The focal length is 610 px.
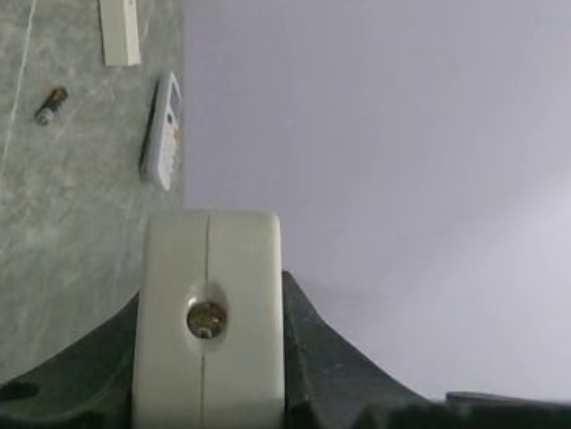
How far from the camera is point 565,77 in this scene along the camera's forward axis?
2.674 ft

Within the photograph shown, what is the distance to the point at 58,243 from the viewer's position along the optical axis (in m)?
0.460

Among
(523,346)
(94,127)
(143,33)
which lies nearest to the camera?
(94,127)

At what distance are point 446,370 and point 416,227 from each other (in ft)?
0.694

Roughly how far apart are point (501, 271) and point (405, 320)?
147 millimetres

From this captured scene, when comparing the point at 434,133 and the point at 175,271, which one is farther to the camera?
the point at 434,133

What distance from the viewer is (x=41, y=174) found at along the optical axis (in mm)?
429

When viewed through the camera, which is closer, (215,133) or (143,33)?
(143,33)

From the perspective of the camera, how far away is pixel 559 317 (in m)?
0.867

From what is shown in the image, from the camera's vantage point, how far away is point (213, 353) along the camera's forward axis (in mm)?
84

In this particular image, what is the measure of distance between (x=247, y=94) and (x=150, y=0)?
217 mm

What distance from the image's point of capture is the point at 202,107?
850mm

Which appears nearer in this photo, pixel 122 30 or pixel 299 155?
pixel 122 30

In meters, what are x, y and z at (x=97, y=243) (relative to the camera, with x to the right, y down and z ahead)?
(-0.166, 0.025, 0.533)

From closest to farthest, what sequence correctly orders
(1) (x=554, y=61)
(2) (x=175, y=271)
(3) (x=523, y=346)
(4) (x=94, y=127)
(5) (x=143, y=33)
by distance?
(2) (x=175, y=271) → (4) (x=94, y=127) → (5) (x=143, y=33) → (1) (x=554, y=61) → (3) (x=523, y=346)

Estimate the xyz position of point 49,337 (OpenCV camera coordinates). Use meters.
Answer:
(-0.176, 0.091, 0.447)

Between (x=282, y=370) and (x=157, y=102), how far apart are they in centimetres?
61.9

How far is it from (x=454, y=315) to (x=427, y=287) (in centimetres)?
5.6

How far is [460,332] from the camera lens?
87.5cm

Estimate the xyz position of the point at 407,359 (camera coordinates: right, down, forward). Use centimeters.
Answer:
(17.3, 20.6, 88.5)

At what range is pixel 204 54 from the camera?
0.840 meters

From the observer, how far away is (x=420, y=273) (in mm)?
864

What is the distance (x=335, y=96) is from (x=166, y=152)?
283 millimetres
